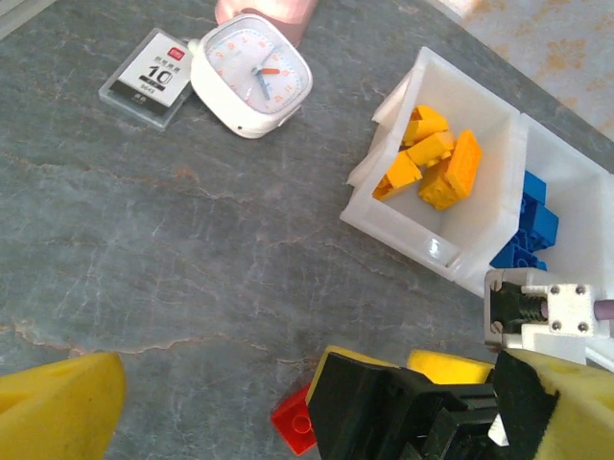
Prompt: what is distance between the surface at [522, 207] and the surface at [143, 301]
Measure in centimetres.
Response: Around 36.3 centimetres.

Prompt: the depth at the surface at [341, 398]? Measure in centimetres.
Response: It's about 18.3 centimetres away.

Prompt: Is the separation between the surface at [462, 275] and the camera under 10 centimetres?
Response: No

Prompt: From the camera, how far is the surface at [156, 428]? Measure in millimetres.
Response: It's 240 millimetres away.

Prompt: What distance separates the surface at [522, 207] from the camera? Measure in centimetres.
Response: 38.1 centimetres or so.

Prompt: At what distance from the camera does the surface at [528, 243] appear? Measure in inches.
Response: 15.6 inches, roughly.

